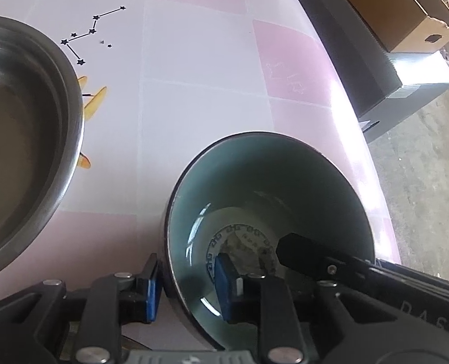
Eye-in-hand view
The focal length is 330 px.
From the lens, the pink table at (208, 61) is about 249 millimeters away.
Comparing the dark crate at (382, 79) with the ceramic bowl at (274, 184), the nearer to the camera is the ceramic bowl.
The camera is separated from the surface at (219, 206) by 177 millimeters.
In terms of distance to the camera, between the surface at (417, 154) and the surface at (152, 147) the larger belongs to the surface at (417, 154).
The estimated distance from the ceramic bowl at (274, 184) to the dark crate at (382, 79) is 507 millimeters.
Comparing the surface at (119, 232) and the surface at (188, 147), the more distant object is the surface at (188, 147).
From the viewpoint of this photo, the surface at (122, 168) is 191 millimeters away.
Measured from the camera, the surface at (121, 154) is 195 millimeters away.
